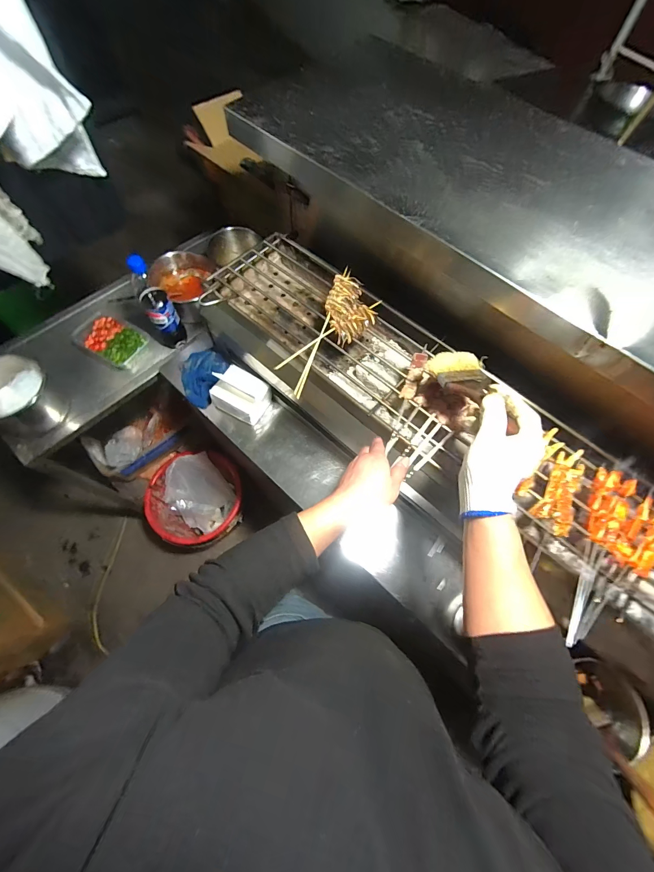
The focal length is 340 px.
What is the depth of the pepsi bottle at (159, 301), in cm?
77.0
